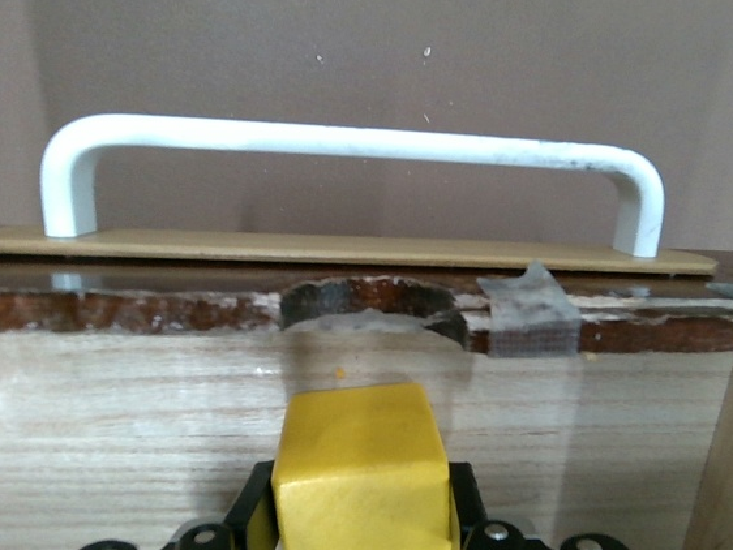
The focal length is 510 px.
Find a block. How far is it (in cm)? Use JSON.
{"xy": [360, 476], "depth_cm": 14.3}
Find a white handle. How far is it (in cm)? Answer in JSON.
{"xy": [76, 146], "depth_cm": 12.1}
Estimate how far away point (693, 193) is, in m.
0.303
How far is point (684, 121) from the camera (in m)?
0.287
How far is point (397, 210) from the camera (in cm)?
28.5
